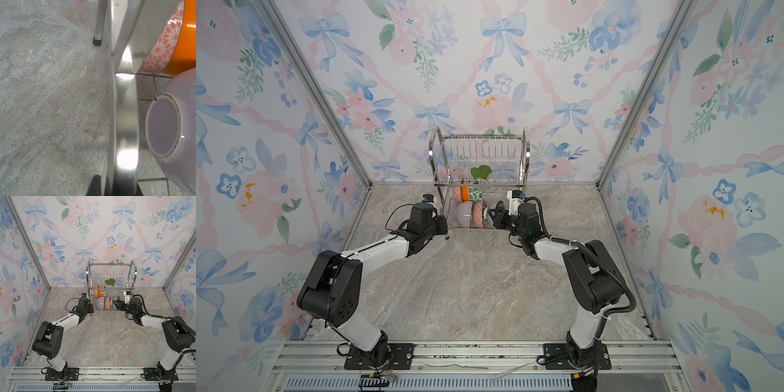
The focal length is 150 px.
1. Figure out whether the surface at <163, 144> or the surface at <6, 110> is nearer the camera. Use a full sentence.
From the camera's viewpoint, the closer of the surface at <6, 110> and the surface at <163, 144> is the surface at <163, 144>.
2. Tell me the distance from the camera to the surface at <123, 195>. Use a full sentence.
Measured from the camera, the surface at <123, 195> is 6.5 cm away.
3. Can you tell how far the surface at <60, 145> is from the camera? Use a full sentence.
The photo places the surface at <60, 145> at a depth of 20.5 cm.
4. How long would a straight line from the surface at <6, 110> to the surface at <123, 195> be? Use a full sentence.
Taking depth into account, the surface at <6, 110> and the surface at <123, 195> are 19.7 cm apart.
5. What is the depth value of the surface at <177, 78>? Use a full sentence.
The photo places the surface at <177, 78> at a depth of 12.7 cm.
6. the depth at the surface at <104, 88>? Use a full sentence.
In camera coordinates, the surface at <104, 88> has a depth of 24.6 cm.
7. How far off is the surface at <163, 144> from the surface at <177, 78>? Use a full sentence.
A straight line from the surface at <177, 78> to the surface at <163, 144> would be 5.5 cm long.
